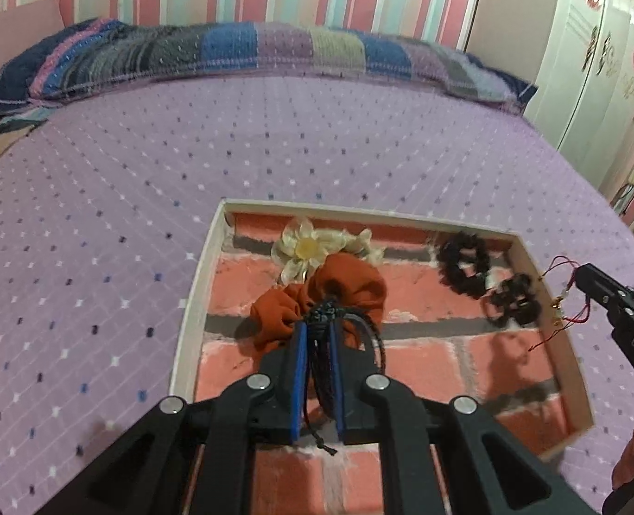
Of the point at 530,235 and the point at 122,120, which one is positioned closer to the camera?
the point at 530,235

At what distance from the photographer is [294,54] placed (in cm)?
66.2

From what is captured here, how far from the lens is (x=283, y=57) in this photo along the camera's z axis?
2.159 feet

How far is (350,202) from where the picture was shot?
31.2 cm

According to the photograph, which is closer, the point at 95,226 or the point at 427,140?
the point at 95,226

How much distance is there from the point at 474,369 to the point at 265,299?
0.176 meters

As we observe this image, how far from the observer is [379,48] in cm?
71.1

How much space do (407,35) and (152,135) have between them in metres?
1.431

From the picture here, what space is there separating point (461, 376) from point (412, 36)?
162.3 cm

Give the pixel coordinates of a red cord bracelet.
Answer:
(563, 291)

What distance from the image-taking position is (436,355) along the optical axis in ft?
0.665

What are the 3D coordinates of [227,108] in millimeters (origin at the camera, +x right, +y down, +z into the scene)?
(-171, -283, 472)

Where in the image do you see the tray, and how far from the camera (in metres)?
(197,291), 0.183 metres

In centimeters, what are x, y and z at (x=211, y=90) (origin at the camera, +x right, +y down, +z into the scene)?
(-24.7, -38.8, 55.0)

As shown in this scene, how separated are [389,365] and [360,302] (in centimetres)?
5.9

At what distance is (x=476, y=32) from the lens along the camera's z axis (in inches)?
40.20

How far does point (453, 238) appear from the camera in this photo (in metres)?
0.267

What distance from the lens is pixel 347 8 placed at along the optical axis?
3.252ft

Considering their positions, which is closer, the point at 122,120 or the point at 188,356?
the point at 188,356
